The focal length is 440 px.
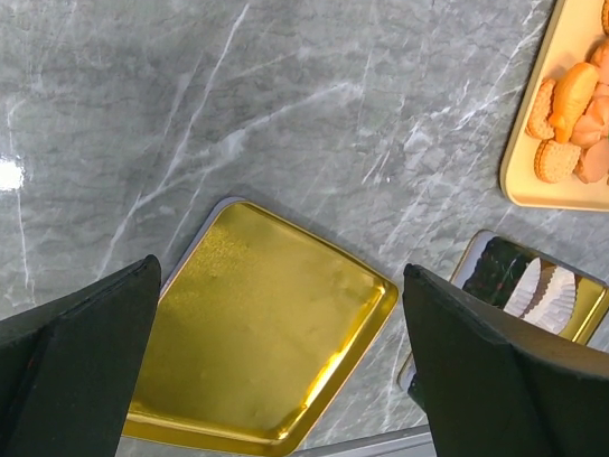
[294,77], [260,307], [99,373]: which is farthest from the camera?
[260,307]

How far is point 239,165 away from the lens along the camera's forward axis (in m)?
0.26

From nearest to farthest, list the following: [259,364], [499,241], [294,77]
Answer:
[294,77] < [259,364] < [499,241]

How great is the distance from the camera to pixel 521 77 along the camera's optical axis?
1.115 feet

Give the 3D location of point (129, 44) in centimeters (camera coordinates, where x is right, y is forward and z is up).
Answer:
(-8.7, 21.3, 9.1)

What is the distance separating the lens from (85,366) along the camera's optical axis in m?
0.10

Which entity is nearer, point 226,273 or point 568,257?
point 226,273

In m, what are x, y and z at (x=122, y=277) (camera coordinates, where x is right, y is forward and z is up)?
(-0.052, 0.124, -0.014)

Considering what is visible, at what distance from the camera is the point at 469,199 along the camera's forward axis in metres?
0.37

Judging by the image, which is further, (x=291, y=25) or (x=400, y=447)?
(x=400, y=447)

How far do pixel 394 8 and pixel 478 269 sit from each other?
222 mm

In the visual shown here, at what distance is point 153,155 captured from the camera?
239 mm

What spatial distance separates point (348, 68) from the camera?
10.68 inches

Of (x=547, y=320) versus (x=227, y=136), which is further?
(x=547, y=320)

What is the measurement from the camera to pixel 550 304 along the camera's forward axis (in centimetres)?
47.3

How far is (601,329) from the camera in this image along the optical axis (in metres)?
0.58

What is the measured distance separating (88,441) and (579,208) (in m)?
0.46

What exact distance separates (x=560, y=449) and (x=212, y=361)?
274mm

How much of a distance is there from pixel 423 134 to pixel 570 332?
0.30 m

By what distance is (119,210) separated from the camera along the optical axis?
242 mm

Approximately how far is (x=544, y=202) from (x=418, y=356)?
33.9 centimetres

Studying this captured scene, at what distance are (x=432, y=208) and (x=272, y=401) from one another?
0.656 feet

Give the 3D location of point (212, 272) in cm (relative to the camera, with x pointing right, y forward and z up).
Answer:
(-5.9, 28.2, -2.8)
